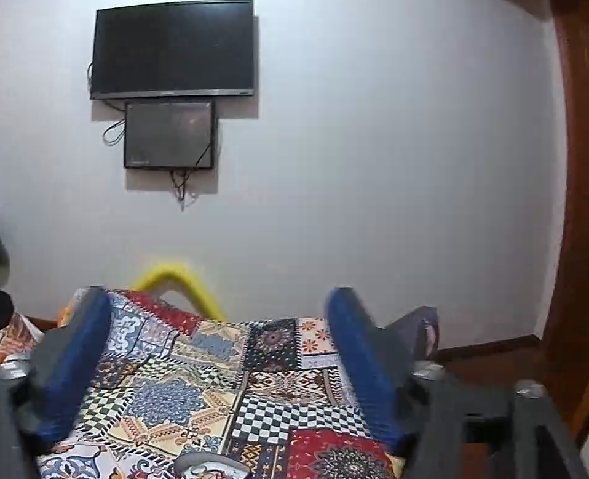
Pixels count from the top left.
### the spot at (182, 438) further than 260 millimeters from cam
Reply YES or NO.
YES.

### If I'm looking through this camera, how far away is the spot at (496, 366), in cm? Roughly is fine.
183 centimeters.

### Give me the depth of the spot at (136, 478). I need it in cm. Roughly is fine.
40 centimeters.

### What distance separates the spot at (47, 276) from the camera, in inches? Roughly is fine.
63 inches.

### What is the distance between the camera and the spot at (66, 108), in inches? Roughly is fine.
57 inches.

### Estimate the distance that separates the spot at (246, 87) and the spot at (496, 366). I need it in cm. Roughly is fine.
193 centimeters.

